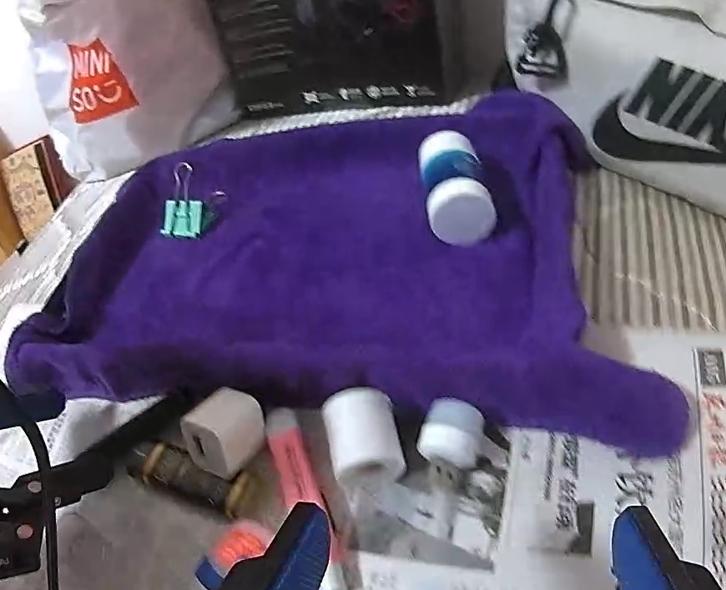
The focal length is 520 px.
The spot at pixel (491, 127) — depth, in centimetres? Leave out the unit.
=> 32.5
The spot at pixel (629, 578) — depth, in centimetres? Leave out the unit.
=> 8.4
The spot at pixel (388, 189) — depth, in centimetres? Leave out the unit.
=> 34.1
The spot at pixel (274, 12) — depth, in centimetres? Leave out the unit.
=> 40.7
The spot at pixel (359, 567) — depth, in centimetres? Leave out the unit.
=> 18.0
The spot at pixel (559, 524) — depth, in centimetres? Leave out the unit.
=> 16.9
